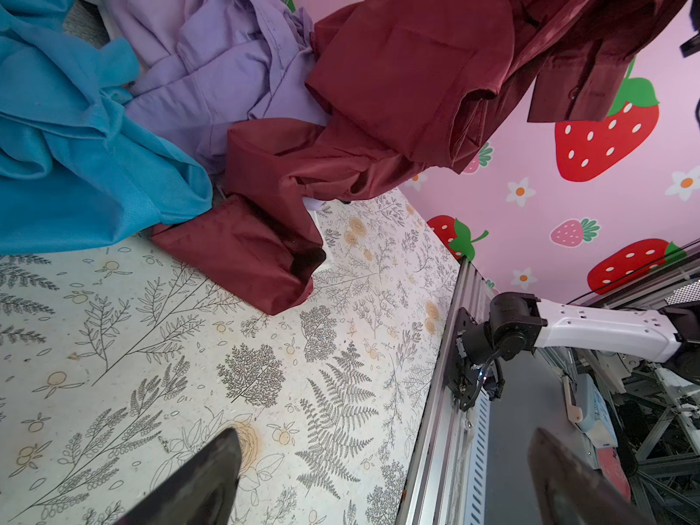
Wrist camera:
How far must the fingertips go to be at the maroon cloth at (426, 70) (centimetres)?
The gap from the gripper tips to the maroon cloth at (426, 70) is around 30.3 centimetres.
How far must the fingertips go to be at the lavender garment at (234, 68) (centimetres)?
The gap from the gripper tips to the lavender garment at (234, 68) is around 36.1 centimetres.
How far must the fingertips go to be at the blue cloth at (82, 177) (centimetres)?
The gap from the gripper tips to the blue cloth at (82, 177) is around 25.4 centimetres.
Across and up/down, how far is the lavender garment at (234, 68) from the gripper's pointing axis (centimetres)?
To center the lavender garment at (234, 68) on the tool axis, the gripper moves 15.5 centimetres left and 12.8 centimetres up.
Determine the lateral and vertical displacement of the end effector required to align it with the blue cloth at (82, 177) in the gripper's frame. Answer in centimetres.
The in-plane displacement from the gripper axis to the blue cloth at (82, 177) amounts to 20.3 centimetres left and 5.3 centimetres up.
